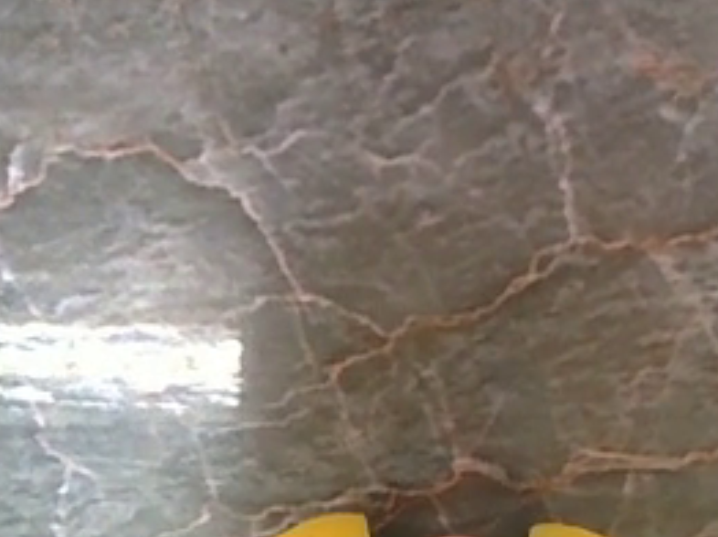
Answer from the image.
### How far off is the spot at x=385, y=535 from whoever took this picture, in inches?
3.8 in

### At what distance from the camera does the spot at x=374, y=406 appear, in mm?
92 mm

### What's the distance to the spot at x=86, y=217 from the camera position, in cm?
8.9 cm

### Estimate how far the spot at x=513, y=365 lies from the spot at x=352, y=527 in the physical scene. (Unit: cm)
1.8 cm

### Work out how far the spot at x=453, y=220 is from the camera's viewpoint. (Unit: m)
0.084 m

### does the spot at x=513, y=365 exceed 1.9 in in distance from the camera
yes

